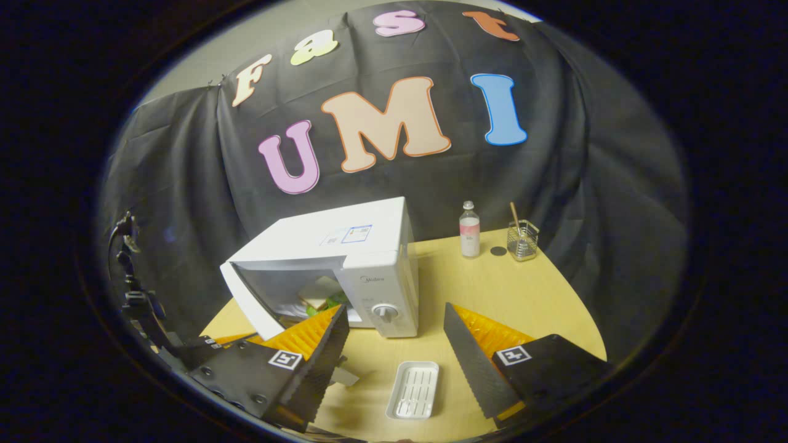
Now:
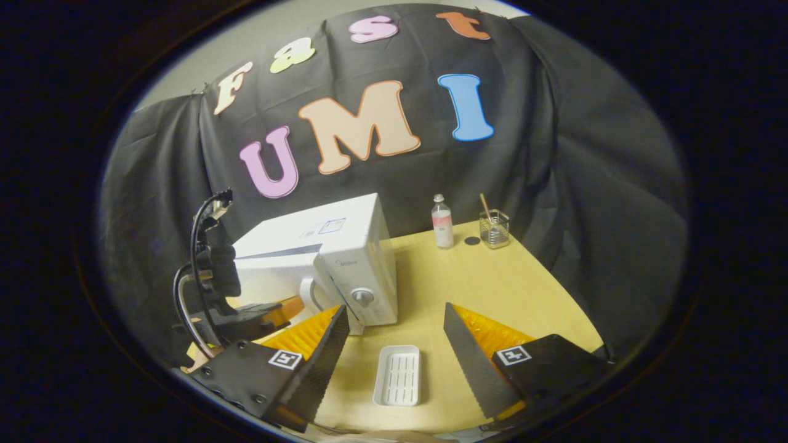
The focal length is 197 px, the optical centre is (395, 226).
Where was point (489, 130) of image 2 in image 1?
[522, 135]
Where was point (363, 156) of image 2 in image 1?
[390, 155]
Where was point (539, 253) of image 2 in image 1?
[561, 266]
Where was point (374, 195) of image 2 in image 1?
[401, 200]
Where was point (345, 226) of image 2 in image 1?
[370, 235]
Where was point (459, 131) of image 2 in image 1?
[491, 134]
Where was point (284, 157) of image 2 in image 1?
[305, 153]
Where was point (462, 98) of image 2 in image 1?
[495, 99]
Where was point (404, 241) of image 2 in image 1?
[428, 246]
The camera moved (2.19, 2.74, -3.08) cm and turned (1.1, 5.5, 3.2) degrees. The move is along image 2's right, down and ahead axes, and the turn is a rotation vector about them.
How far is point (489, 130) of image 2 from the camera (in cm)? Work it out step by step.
In image 1: (522, 135)
Lens distortion: too large to triangulate
Estimated depth: about 55.8 cm
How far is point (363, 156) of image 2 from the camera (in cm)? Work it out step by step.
In image 1: (390, 155)
Lens distortion: too large to triangulate
Estimated depth: about 62.8 cm
